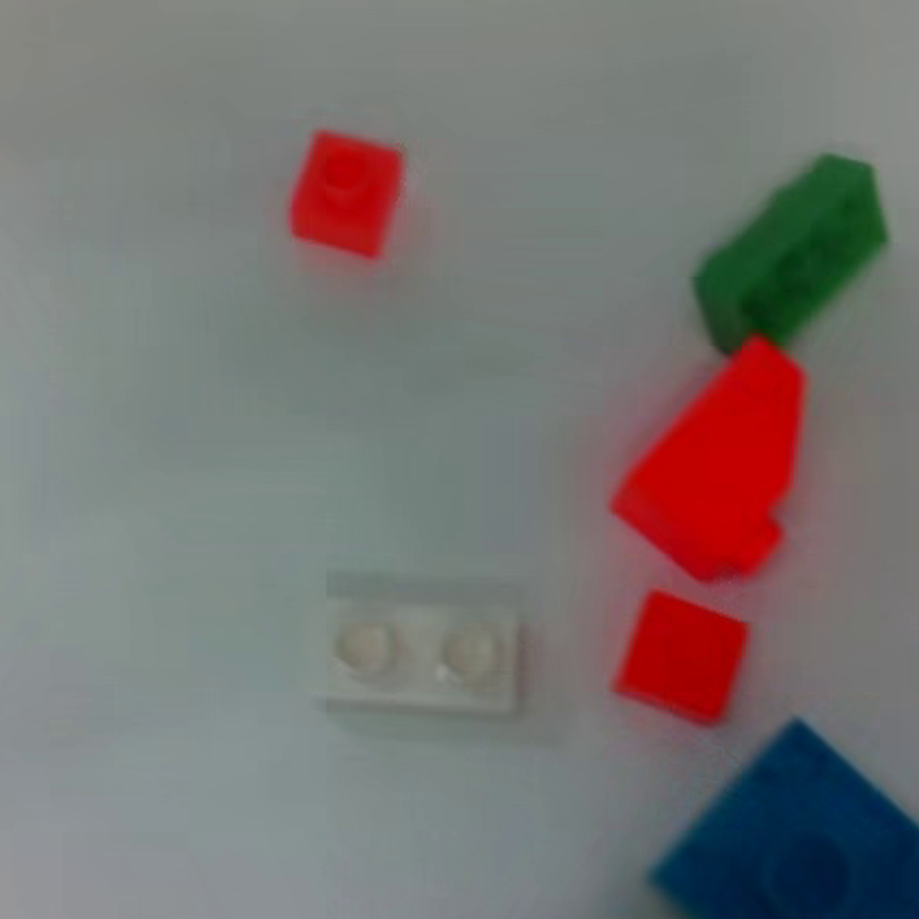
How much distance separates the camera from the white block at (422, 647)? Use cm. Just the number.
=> 20.1
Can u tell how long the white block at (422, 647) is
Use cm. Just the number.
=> 3.1
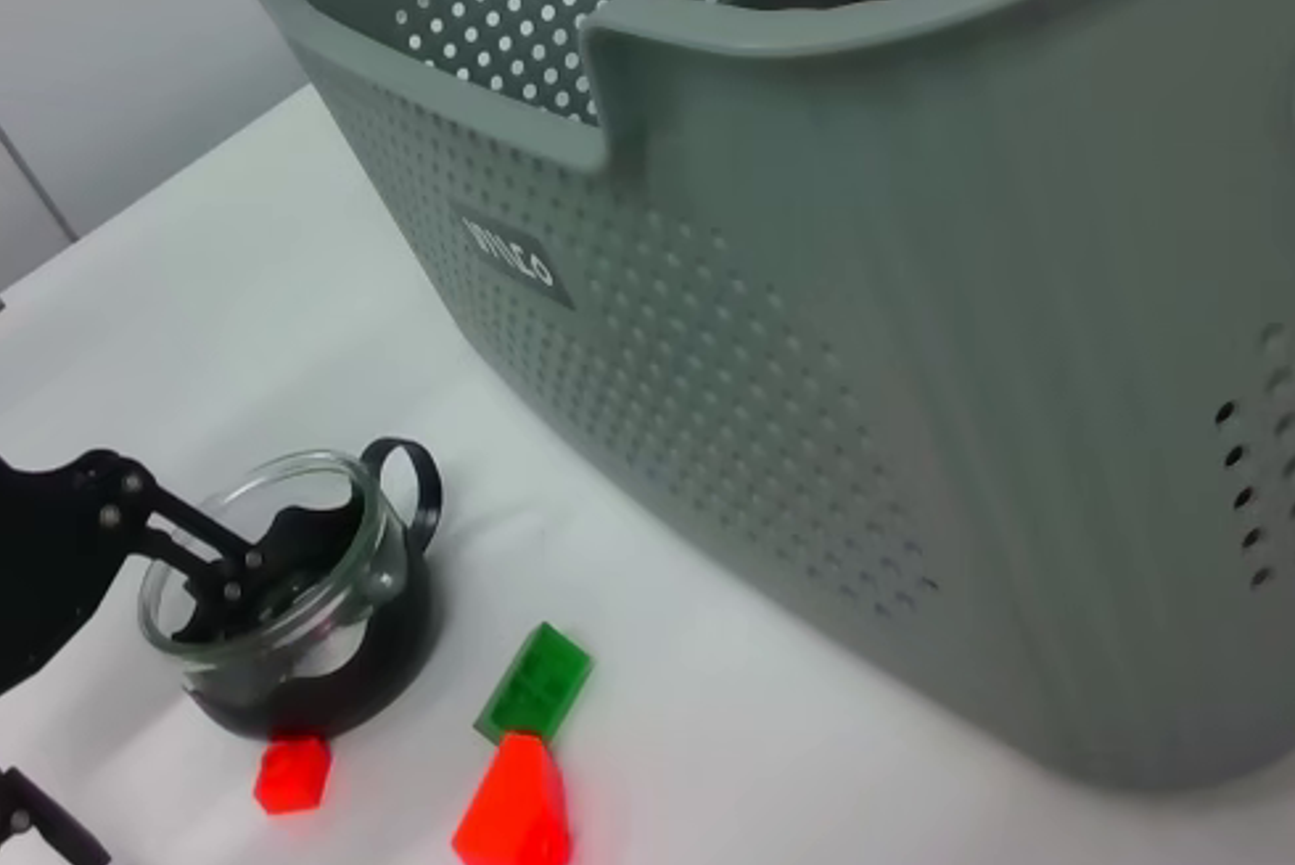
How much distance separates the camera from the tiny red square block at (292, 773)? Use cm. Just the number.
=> 42.2
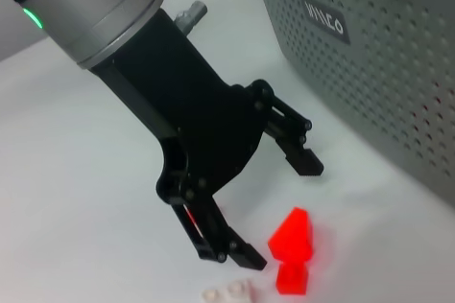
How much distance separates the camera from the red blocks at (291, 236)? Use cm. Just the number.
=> 34.9
